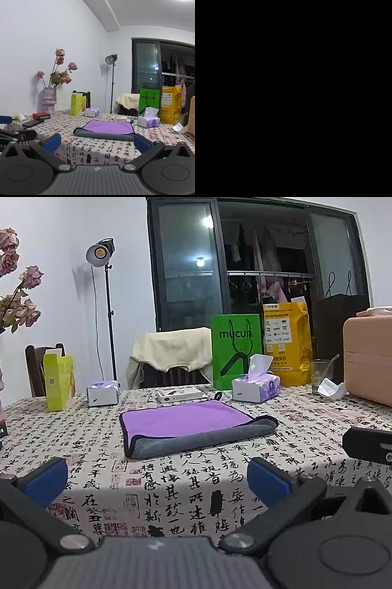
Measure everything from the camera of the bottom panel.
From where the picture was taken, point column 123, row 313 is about 226.7 centimeters away.
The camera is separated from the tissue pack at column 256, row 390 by 78.5 centimeters.
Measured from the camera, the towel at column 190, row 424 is 63.0 centimeters away.
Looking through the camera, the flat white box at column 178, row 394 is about 88.2 centimeters away.
